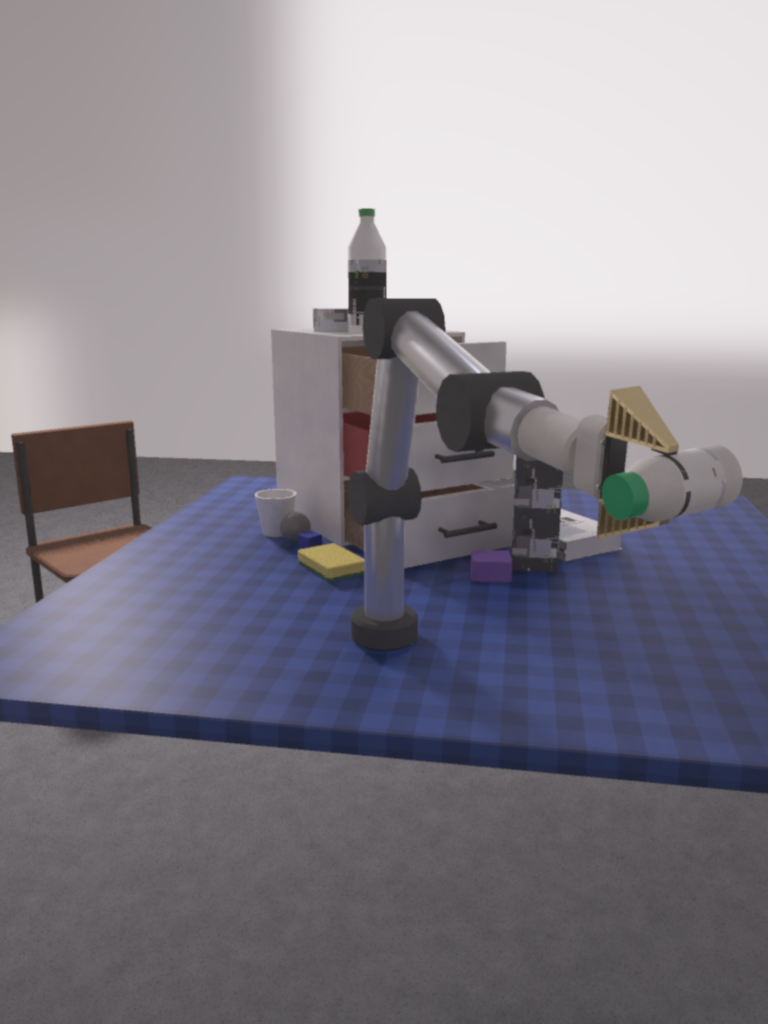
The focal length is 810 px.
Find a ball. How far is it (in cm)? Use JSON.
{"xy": [294, 526], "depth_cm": 145.0}
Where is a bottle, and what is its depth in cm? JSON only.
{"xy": [674, 484], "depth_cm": 51.7}
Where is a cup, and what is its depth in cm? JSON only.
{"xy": [274, 509], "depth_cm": 149.4}
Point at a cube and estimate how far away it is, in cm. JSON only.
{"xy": [309, 540], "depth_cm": 141.2}
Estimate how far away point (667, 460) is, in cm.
52.7
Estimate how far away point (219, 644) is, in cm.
106.2
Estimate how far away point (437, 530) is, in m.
1.34
